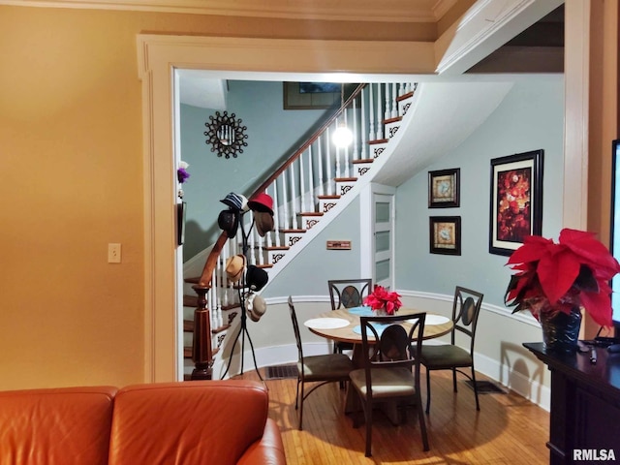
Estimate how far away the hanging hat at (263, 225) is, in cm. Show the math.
Opposite edges: (262, 212), (262, 236)
Physical size ≈ 21.3 cm
Size in the image = 236 − 212 = 24 px
Focal length ≈ 400 px
Depth = focal length × physical size ÷ size in the image = 400 × 21.3 ÷ 24 = 355.0 cm
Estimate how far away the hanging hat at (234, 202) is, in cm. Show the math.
Opposite edges: (219, 200), (249, 209)
Physical size ≈ 26.8 cm
Size in the image = √((249 − 219)² + (209 − 200)²) = 31 px
Depth = focal length × physical size ÷ size in the image = 400 × 26.8 ÷ 31 = 345.8 cm
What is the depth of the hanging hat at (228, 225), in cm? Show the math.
Opposite edges: (228, 209), (228, 238)
Physical size ≈ 25.3 cm
Size in the image = 238 − 209 = 29 px
Depth = focal length × physical size ÷ size in the image = 400 × 25.3 ÷ 29 = 349.0 cm
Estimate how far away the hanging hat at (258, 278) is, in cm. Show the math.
Opposite edges: (255, 265), (255, 291)
Physical size ≈ 23.5 cm
Size in the image = 291 − 265 = 26 px
Depth = focal length × physical size ÷ size in the image = 400 × 23.5 ÷ 26 = 361.5 cm
